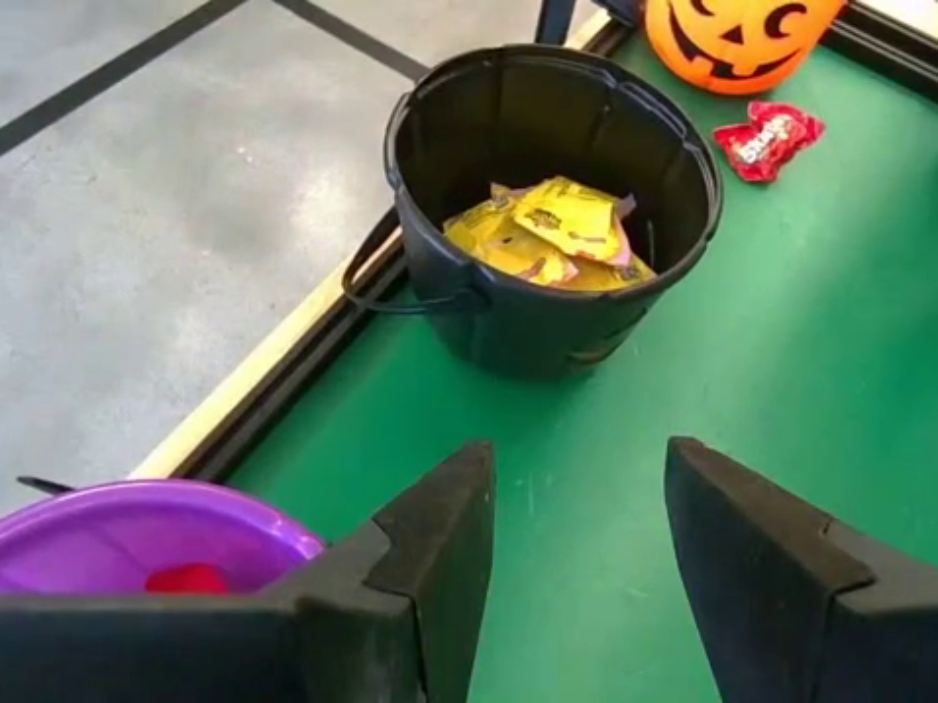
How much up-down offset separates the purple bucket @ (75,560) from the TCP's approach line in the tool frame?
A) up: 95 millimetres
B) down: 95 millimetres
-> B
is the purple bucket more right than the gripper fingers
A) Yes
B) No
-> B
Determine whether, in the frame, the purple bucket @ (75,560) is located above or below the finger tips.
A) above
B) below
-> B
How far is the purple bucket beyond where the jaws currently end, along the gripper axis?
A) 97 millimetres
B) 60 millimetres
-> A
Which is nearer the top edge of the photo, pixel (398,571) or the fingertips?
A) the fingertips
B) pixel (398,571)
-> A
